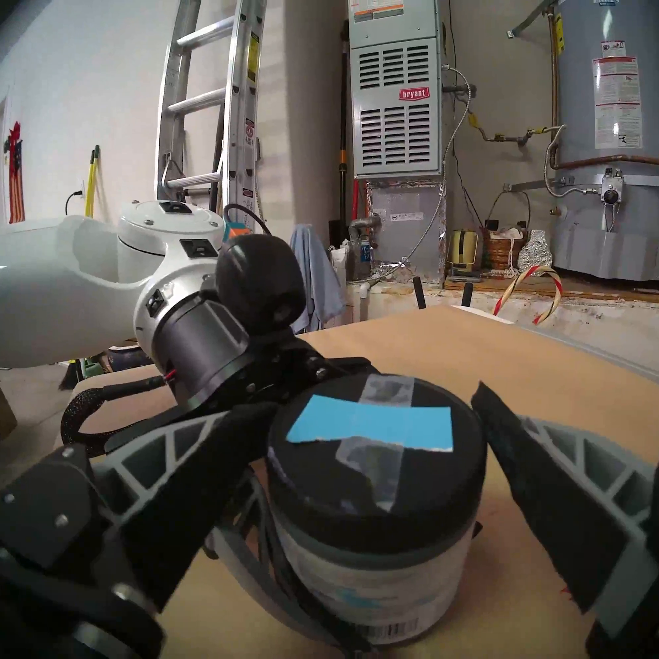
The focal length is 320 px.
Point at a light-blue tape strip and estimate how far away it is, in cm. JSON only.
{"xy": [370, 425], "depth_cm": 9.8}
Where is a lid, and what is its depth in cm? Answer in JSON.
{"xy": [375, 488], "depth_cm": 7.9}
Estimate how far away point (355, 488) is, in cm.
7.9
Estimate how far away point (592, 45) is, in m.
1.04
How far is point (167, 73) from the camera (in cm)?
108.4
